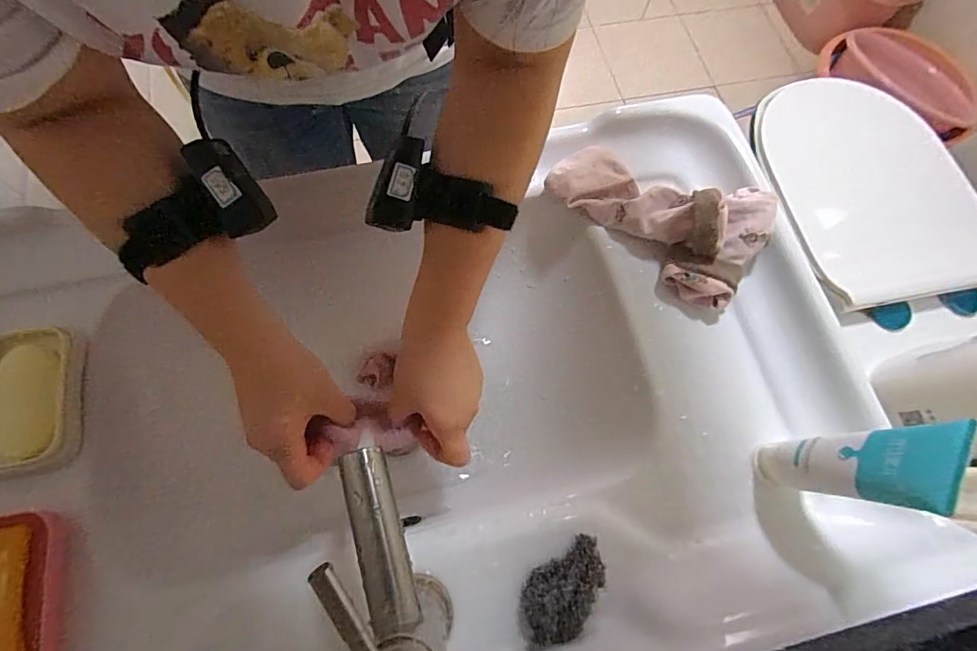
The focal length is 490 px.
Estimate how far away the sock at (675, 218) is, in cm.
47.8
